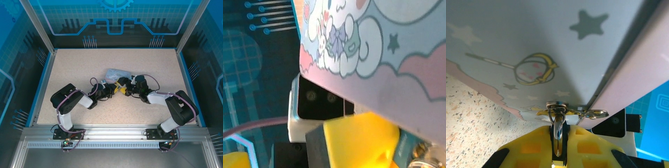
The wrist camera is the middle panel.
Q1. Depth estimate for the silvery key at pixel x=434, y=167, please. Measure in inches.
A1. 3.4 in

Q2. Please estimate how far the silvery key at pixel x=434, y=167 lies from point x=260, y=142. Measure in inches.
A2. 26.6 in

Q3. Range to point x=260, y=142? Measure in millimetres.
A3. 692 mm

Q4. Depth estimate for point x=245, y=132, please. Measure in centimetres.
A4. 68.2 cm

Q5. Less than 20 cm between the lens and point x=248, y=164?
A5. yes

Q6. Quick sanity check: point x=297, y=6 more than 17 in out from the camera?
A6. yes

